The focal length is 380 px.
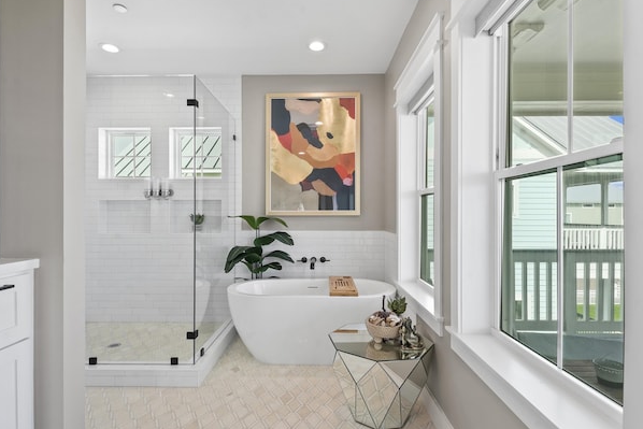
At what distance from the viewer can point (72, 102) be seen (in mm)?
1515

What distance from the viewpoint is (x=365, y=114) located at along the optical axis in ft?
12.4

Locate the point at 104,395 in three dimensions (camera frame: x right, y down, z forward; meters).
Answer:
(-1.36, 1.13, 2.36)

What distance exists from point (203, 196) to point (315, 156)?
1.23 meters

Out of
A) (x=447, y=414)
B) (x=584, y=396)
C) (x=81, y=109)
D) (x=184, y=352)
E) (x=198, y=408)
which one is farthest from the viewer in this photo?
(x=184, y=352)

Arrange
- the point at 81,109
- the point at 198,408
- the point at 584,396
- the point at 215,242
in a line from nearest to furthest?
1. the point at 584,396
2. the point at 81,109
3. the point at 198,408
4. the point at 215,242

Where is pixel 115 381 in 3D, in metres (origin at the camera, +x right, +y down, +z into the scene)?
(-1.36, 1.10, 2.48)

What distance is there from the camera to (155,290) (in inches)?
110

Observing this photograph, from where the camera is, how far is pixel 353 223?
12.5 feet

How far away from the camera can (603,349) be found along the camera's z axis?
106cm

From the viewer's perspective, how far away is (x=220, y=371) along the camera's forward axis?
2718 millimetres

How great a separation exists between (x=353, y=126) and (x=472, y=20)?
6.88 feet

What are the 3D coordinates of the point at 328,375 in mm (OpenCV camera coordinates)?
(48, 1130, 2653)

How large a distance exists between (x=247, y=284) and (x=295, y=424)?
4.99 feet

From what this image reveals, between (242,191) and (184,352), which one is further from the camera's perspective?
(242,191)

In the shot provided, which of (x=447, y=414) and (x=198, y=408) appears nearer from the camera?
(x=447, y=414)

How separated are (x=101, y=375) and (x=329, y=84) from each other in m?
3.09

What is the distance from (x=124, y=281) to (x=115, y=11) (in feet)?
6.21

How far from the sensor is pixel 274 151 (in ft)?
12.3

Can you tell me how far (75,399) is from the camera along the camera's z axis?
60.8 inches

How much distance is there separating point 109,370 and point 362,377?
173 cm

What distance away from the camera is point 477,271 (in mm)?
1678
